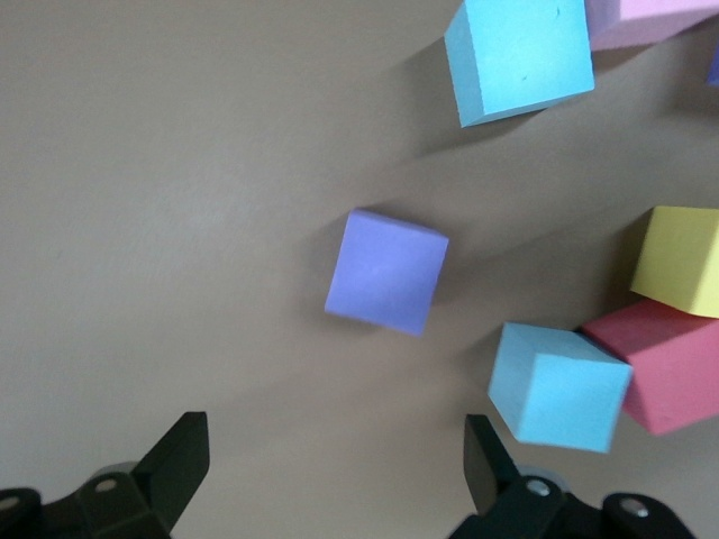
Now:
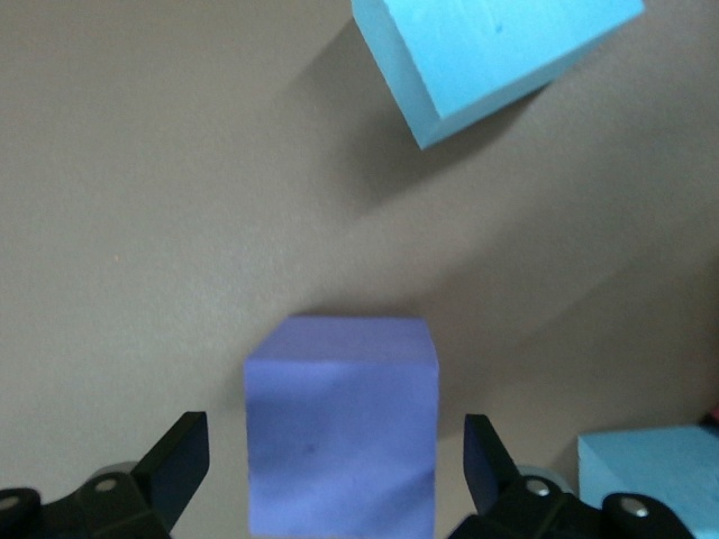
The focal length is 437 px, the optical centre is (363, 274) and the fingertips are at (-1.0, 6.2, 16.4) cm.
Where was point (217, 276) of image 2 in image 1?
[317, 172]
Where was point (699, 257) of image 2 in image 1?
[600, 232]
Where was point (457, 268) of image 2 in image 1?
[463, 204]
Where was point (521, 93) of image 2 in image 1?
[527, 111]
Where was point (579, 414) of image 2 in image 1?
[509, 309]
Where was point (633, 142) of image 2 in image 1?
[581, 156]
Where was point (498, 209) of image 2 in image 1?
[495, 175]
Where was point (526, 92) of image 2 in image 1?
[530, 111]
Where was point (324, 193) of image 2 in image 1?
[397, 138]
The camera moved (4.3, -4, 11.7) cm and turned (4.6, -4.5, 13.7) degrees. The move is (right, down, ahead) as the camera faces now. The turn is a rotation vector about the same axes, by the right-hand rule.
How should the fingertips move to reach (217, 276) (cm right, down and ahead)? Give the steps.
Same point in image 1: (317, 172)
Lens distortion: small
Without the rotation = (317, 172) rotated by (-4.6, 4.5, -13.7) degrees = (333, 218)
Shift in x = 333 - 217 = 116 px
Pixels from centre = 333 - 363 = -30 px
Depth = (focal length * move right - pixels from centre * move ahead) / shift = (437 * 4.3 - (-30) * 11.7) / 116 = (1879.1 - (-351)) / 116 = 2230.1 / 116 = 19.2 cm
Right of the camera = (x - centre x) * depth / focal length = (217 - 363) * 19.2 / 437 = -6.4 cm
Down from the camera = (y - centre y) * depth / focal length = (276 - 274) * 19.2 / 437 = 0.1 cm
Offset = (right, down, depth) - fingertips = (-6.4, 0.1, 19.2) - (-1.0, 6.2, 16.4) = (-5.4, -6.1, 2.8) cm
Between the fingers? no
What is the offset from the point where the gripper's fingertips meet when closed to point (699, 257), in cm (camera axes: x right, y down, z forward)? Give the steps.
Same point in image 1: (600, 232)
Lens distortion: small
Without the rotation = (600, 232) rotated by (-4.6, 4.5, -13.7) degrees = (630, 205)
Shift in x = 630 - 699 = -69 px
Pixels from centre = 630 - 363 = 267 px
Depth = (focal length * move right - pixels from centre * move ahead) / shift = (437 * 4.3 - 267 * 11.7) / (-69) = (1879.1 - 3123.9) / (-69) = -1244.8 / (-69) = 18.0 cm
Right of the camera ≈ 14.0 cm
Down from the camera ≈ -0.7 cm
Offset = (right, down, depth) - fingertips = (14.0, -0.7, 18.0) - (-1.0, 6.2, 16.4) = (15.0, -6.9, 1.6) cm
Between the fingers? no
